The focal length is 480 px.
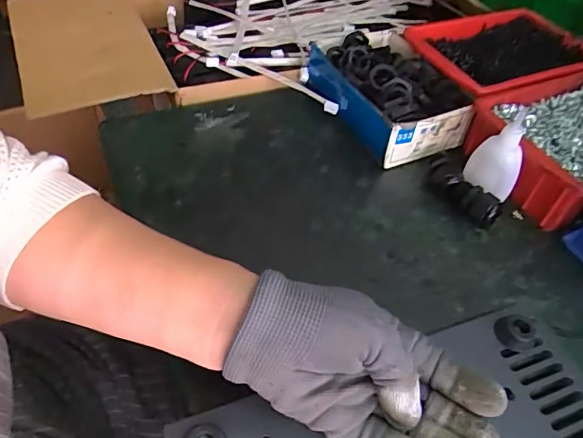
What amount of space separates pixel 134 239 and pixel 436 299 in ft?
0.734

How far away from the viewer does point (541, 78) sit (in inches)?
19.20

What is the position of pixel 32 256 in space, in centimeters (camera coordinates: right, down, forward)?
(-14.6, 2.1, 27.1)

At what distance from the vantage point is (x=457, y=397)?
0.265 meters

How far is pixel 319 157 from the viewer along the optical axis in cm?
45.9

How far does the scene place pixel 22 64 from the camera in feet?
1.677

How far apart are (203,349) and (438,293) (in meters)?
0.196

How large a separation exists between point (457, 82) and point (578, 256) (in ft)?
0.640

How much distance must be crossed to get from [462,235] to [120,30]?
438 mm

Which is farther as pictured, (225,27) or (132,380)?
(225,27)

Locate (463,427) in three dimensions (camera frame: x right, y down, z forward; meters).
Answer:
(0.091, 0.111, 0.256)

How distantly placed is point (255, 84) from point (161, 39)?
0.424ft

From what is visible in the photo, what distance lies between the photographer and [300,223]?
16.06 inches

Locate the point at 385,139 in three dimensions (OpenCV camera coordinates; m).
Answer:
(0.086, -0.072, 0.443)

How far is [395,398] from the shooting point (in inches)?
9.87

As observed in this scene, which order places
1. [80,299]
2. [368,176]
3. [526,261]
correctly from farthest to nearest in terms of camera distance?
1. [368,176]
2. [526,261]
3. [80,299]

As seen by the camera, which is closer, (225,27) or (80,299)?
(80,299)

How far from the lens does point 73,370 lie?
41.5cm

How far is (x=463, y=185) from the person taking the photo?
1.407 ft

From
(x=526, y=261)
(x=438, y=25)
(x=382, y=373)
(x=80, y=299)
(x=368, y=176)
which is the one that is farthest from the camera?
(x=438, y=25)

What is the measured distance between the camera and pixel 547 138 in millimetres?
450

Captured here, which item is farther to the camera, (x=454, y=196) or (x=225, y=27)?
(x=225, y=27)

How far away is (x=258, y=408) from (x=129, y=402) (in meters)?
0.189
